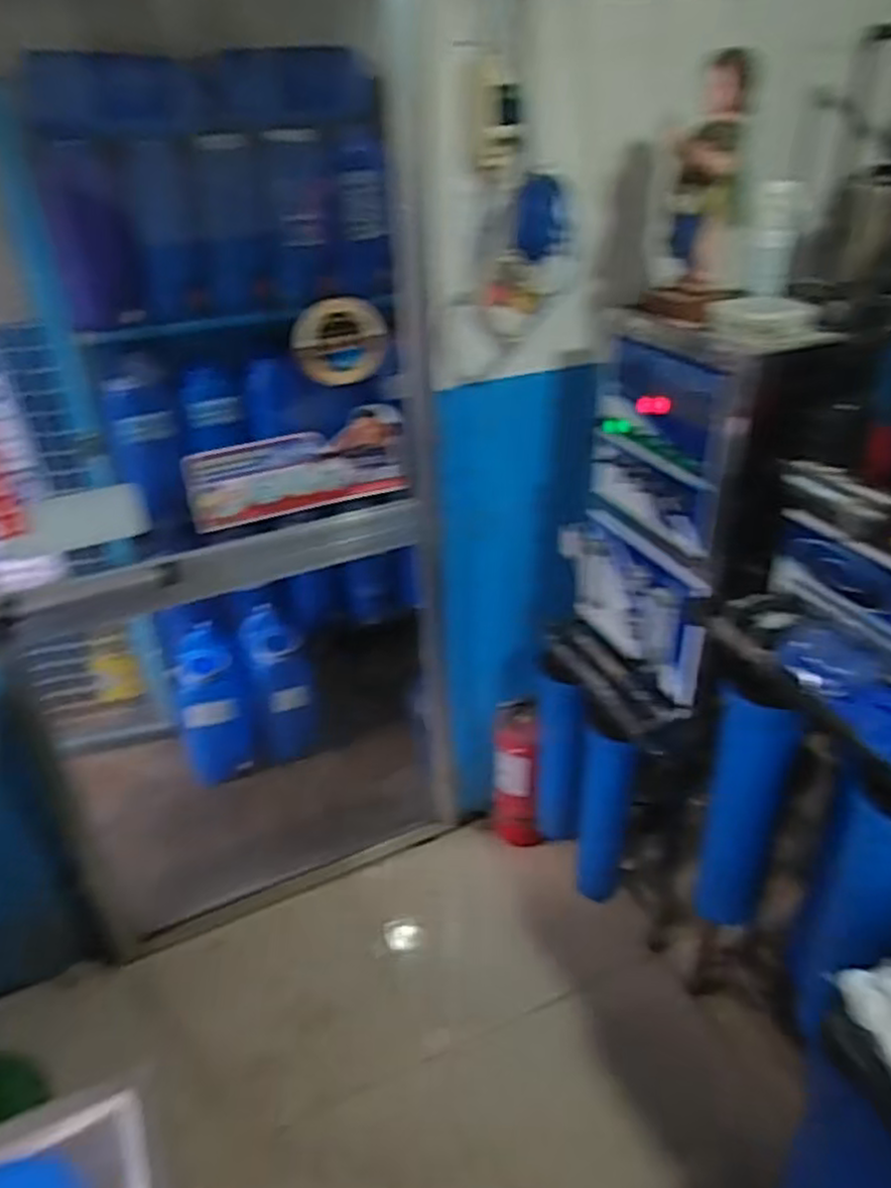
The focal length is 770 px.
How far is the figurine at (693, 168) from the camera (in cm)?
122.1
